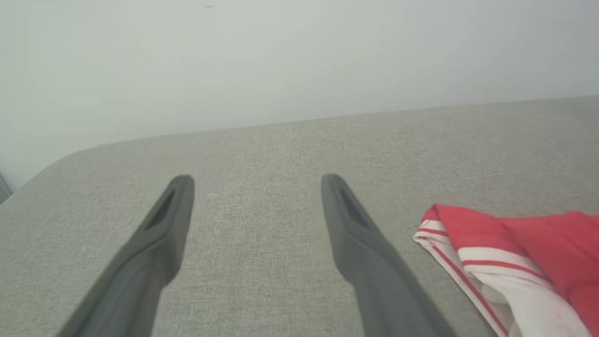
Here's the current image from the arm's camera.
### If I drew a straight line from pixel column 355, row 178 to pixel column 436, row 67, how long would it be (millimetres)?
About 441 mm.

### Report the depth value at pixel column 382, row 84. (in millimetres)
About 671 mm.

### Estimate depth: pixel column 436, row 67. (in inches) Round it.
About 26 in.

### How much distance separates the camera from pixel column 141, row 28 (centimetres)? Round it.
About 59 cm.

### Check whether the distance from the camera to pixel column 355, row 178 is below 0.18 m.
No.

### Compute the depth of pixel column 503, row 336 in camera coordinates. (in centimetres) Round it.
About 20 cm.

